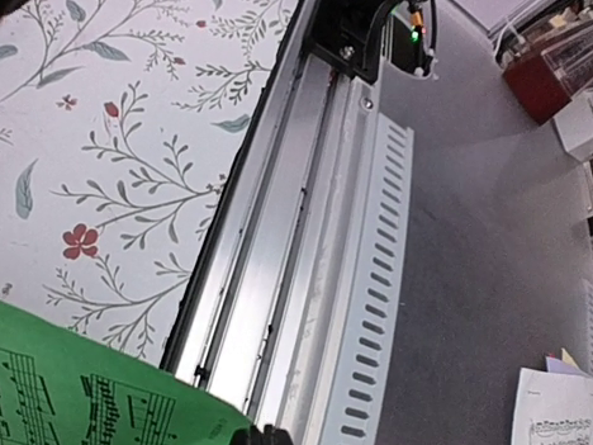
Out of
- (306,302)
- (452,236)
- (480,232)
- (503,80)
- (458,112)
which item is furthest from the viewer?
(503,80)

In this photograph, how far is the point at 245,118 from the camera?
0.267 m

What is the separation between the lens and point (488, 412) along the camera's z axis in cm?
29.2

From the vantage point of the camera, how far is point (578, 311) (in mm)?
434

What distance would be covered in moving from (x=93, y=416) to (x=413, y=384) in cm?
21.4

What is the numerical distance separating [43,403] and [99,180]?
5.18 inches

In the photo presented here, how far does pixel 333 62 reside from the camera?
332 millimetres

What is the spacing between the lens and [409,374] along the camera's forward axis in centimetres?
26.3

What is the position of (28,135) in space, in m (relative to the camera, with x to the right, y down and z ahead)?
(-0.137, -0.046, 0.189)

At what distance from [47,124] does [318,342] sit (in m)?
0.190

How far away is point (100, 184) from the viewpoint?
203 mm

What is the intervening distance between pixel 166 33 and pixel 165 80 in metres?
0.041

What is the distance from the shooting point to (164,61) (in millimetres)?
250

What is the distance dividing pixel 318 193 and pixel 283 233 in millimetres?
42

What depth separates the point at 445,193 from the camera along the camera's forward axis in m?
0.351

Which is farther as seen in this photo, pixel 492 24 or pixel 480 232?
pixel 492 24

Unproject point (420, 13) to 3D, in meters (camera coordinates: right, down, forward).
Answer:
(0.137, -0.225, 0.419)

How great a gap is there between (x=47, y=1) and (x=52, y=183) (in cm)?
13.2

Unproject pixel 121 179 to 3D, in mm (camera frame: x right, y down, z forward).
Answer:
(-90, -23, 210)

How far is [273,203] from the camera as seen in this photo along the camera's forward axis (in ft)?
0.836

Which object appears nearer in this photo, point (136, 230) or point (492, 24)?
point (136, 230)

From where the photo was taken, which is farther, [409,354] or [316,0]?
[316,0]

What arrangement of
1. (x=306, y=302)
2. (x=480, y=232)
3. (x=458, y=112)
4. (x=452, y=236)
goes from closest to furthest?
1. (x=306, y=302)
2. (x=452, y=236)
3. (x=480, y=232)
4. (x=458, y=112)
